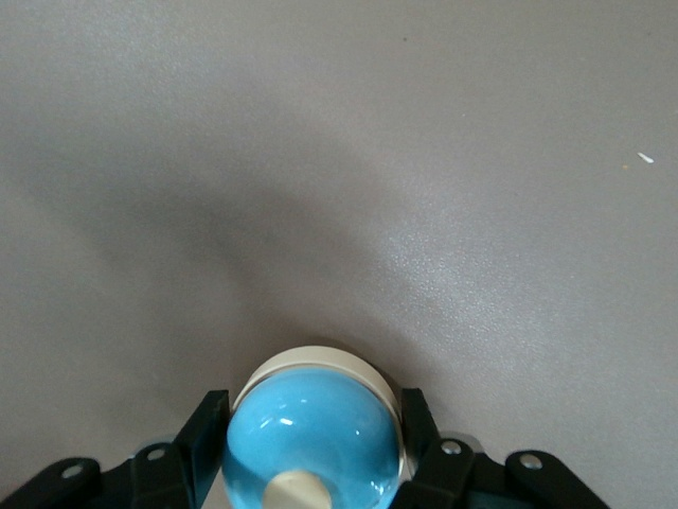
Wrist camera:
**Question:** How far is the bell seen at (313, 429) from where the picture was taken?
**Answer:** 120 mm.

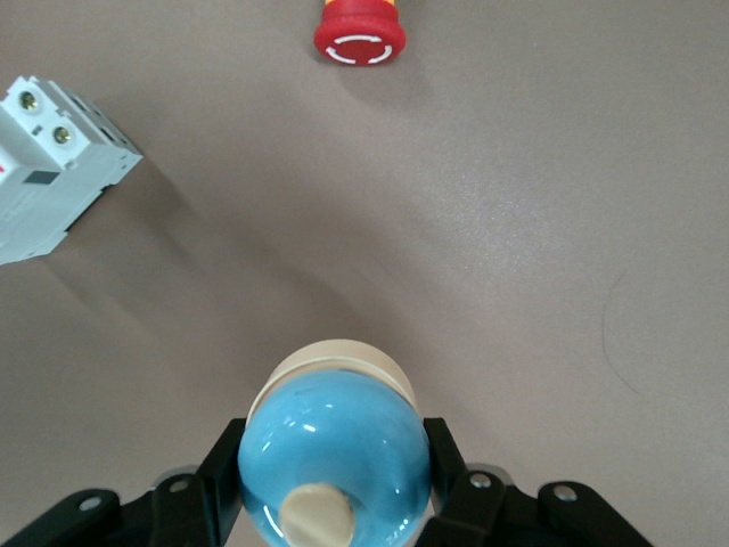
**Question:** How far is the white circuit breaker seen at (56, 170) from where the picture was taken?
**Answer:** 173 mm.

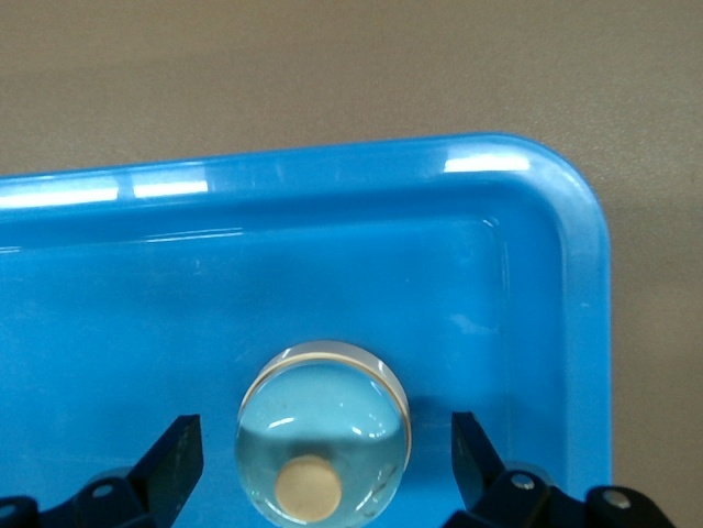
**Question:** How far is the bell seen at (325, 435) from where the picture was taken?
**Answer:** 129 mm.

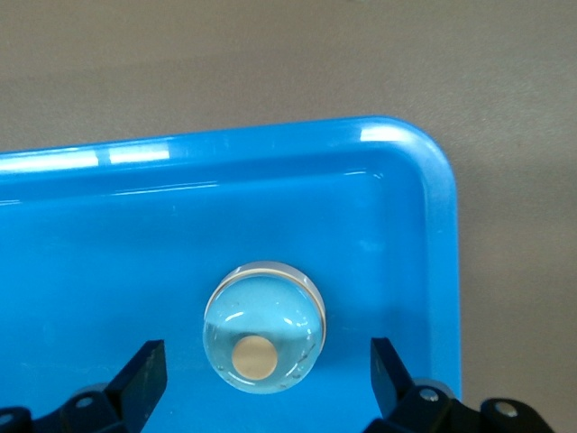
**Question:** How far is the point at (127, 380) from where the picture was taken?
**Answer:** 116 mm.

